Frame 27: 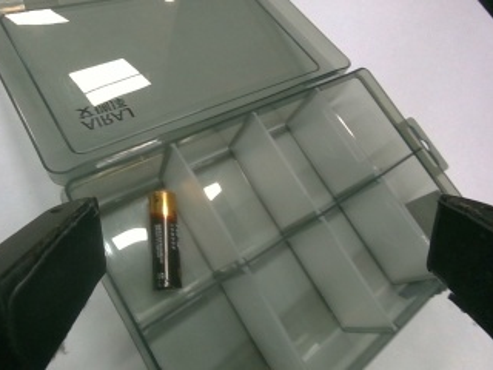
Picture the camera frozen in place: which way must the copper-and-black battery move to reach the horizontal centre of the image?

right

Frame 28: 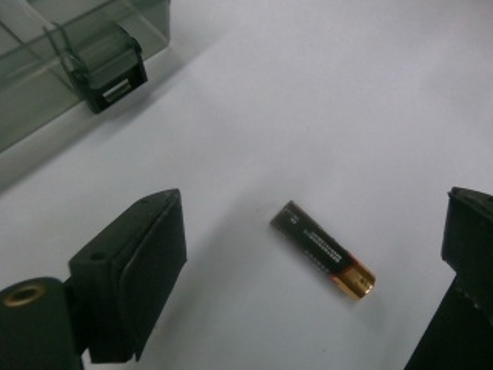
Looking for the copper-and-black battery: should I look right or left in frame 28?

right

